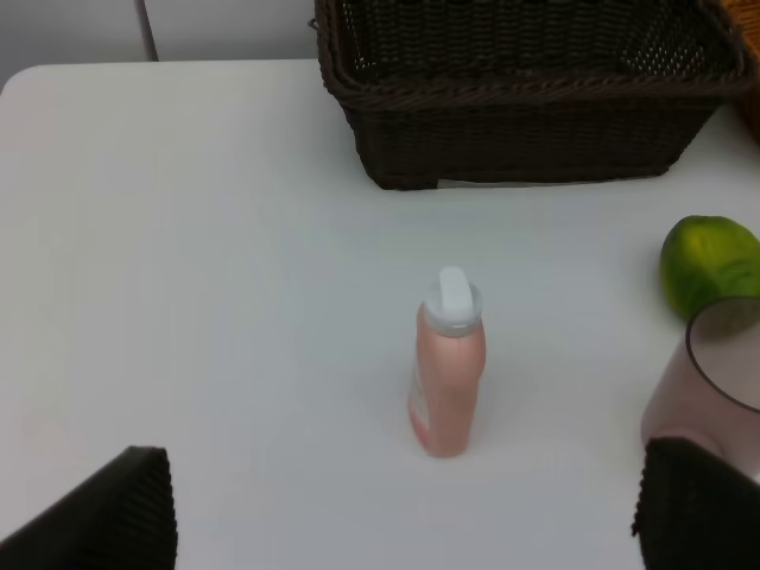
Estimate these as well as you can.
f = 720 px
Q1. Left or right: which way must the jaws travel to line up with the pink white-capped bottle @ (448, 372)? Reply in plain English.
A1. Should be right.

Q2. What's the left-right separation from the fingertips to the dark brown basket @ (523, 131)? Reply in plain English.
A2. From here, 9.1 cm to the right.

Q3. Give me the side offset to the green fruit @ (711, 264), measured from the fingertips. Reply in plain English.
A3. For the green fruit @ (711, 264): 19.3 cm to the right.

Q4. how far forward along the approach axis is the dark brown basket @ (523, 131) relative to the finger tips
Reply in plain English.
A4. 38.6 cm in the pointing direction.

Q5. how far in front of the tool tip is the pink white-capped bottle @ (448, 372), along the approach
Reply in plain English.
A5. Approx. 19.8 cm.

